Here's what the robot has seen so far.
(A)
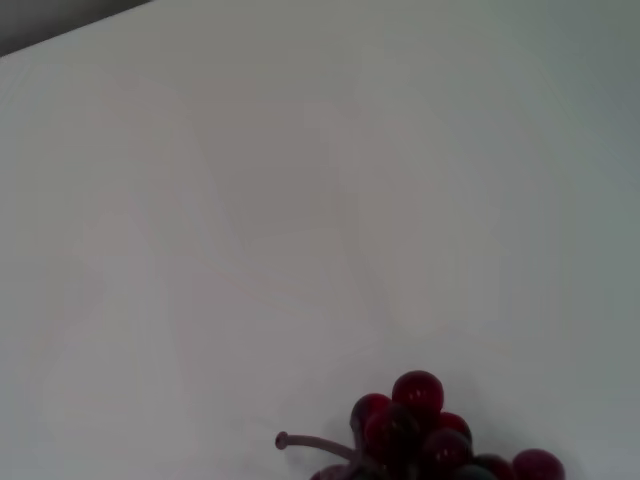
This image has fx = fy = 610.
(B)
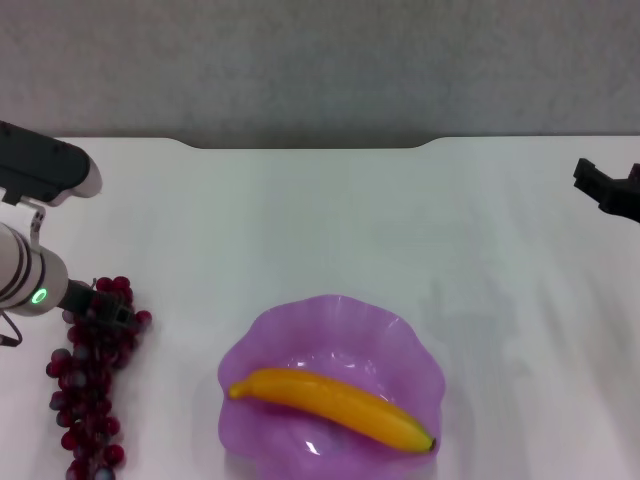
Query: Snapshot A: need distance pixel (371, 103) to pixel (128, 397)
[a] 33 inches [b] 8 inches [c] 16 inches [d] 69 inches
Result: b
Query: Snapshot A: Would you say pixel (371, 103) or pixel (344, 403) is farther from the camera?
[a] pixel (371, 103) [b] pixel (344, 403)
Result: a
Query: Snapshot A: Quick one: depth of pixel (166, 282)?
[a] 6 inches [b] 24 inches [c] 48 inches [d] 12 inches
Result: d
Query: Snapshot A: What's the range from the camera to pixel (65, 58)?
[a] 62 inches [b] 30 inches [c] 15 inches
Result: c
